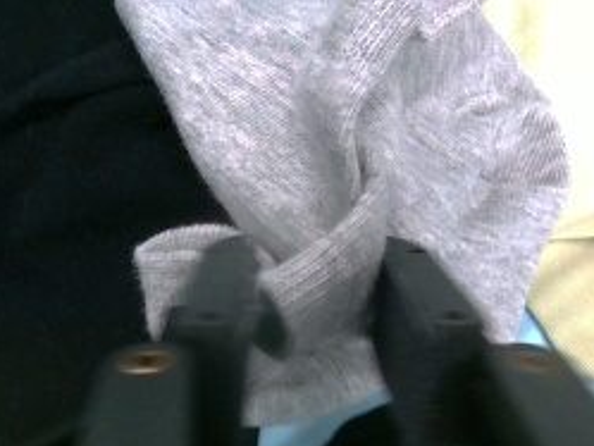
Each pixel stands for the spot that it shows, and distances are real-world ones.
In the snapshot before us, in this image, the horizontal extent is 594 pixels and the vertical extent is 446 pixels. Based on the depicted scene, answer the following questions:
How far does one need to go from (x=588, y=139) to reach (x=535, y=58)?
0.026 metres

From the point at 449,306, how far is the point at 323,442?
0.076 m

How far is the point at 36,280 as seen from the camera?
0.116 metres

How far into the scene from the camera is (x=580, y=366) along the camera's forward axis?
0.149 m

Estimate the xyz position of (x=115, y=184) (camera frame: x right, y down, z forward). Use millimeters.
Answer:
(-42, -9, 119)

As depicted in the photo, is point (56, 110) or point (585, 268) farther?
point (585, 268)

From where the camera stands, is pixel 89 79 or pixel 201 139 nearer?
pixel 201 139

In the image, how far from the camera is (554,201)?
0.117 meters

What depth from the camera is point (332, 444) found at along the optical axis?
136 millimetres

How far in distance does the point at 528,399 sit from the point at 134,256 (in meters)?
0.089

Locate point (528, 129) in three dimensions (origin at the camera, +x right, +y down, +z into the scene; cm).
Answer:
(5.1, -2.1, 11.9)

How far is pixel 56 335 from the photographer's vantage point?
117 millimetres

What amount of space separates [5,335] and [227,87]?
7.6 cm

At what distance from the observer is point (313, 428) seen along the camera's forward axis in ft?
0.450

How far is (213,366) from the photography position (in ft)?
0.238

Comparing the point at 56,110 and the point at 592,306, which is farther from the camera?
the point at 592,306

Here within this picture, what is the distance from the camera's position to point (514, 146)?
119mm

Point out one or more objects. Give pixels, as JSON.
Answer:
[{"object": "grey knit sock", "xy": [378, 163]}]
